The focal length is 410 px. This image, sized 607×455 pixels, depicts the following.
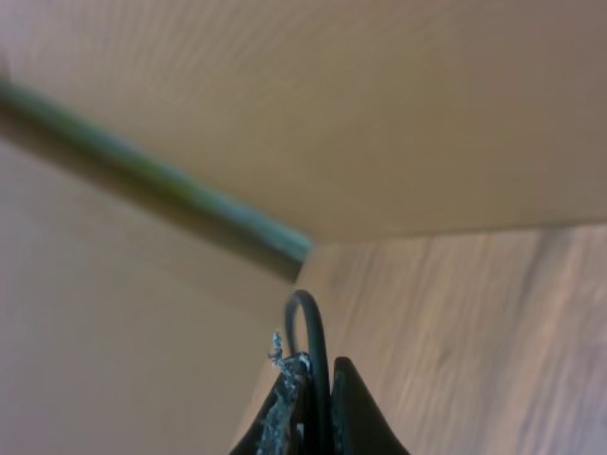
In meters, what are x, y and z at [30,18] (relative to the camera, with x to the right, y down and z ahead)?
(-0.219, -0.169, 0.341)

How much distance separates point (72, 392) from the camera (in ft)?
1.614

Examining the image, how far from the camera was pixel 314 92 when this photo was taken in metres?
0.281

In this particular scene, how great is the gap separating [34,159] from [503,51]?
50.9cm

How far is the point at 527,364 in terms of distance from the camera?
280 millimetres

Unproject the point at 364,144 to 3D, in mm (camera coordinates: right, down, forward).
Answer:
(48, -65, 318)

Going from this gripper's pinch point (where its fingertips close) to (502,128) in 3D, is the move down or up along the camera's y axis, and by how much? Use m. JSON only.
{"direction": "up", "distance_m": 0.094}

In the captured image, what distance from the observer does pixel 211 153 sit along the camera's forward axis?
0.467 meters

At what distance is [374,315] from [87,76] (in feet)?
1.221

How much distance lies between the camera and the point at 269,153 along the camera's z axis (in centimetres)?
40.7

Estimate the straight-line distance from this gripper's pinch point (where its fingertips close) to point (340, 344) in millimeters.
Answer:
389

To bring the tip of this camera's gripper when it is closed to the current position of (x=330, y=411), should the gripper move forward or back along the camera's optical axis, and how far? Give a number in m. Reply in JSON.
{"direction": "back", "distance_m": 0.021}

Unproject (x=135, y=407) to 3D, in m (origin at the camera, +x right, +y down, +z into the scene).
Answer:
(-0.207, 0.224, 0.521)

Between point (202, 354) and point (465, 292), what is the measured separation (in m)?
0.366

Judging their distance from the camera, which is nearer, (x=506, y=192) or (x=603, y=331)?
(x=603, y=331)

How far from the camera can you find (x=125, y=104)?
0.427 m

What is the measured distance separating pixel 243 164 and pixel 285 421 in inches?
16.32

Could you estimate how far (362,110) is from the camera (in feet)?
0.909

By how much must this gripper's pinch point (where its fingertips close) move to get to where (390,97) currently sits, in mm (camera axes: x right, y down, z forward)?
(49, -116, 160)

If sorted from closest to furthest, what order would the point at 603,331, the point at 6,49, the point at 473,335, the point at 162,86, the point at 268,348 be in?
1. the point at 603,331
2. the point at 473,335
3. the point at 162,86
4. the point at 6,49
5. the point at 268,348

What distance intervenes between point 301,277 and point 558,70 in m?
0.483

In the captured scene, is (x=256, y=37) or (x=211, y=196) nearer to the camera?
(x=256, y=37)

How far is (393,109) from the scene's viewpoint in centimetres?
26.2

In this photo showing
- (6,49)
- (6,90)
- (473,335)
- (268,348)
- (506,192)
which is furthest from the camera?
(268,348)

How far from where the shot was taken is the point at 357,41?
8.62 inches

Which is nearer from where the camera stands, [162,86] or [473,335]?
[473,335]

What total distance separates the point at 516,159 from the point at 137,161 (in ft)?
1.502
